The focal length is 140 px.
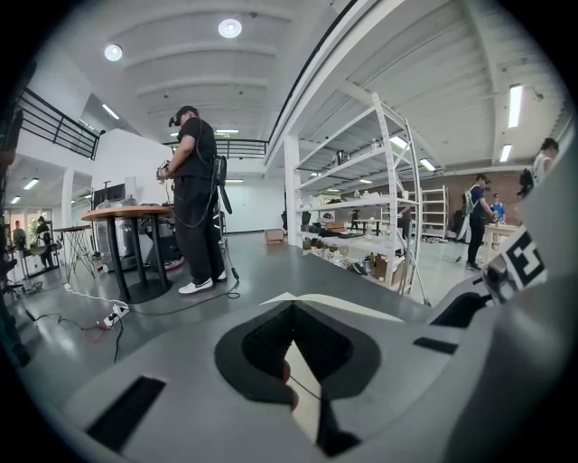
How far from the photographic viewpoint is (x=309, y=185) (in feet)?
7.472

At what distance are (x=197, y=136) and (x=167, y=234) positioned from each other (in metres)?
1.402

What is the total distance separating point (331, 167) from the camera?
251.3cm

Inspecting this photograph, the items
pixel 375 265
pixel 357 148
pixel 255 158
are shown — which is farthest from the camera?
pixel 255 158

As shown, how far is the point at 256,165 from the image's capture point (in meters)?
4.681

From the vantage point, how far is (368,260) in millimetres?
1587

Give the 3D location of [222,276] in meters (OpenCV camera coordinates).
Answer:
(-0.680, 0.437, 1.248)

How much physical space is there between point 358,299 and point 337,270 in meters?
0.552

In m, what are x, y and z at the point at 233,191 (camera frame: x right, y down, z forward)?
(-2.378, -1.723, 5.306)

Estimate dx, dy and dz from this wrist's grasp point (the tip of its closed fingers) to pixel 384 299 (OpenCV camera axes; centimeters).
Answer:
(66.3, 42.9, 69.7)

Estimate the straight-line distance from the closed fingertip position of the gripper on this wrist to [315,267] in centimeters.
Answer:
153.0

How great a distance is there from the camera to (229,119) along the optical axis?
5.180 metres

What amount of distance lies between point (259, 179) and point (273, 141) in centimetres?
252.1

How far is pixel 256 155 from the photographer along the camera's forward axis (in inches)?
189.48

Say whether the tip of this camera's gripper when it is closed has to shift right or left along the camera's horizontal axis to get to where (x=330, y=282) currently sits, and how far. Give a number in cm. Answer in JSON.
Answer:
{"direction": "right", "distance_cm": 34.9}

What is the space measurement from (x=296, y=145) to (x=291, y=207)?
1393mm

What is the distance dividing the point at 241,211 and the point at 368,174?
498.5 centimetres

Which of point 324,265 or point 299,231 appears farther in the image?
point 299,231

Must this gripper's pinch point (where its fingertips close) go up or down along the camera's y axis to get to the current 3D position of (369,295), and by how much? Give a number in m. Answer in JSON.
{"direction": "down", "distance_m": 0.422}

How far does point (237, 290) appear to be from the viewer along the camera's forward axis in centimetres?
108.2

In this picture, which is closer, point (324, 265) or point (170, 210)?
point (170, 210)

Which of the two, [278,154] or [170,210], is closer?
[170,210]

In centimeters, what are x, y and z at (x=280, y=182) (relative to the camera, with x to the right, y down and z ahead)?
(-46.5, -230.3, 599.8)

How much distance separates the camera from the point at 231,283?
1.212m

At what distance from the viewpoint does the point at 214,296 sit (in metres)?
0.979

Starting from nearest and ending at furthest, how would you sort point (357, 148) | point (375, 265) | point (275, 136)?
point (375, 265) → point (357, 148) → point (275, 136)

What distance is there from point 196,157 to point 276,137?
9.599 feet
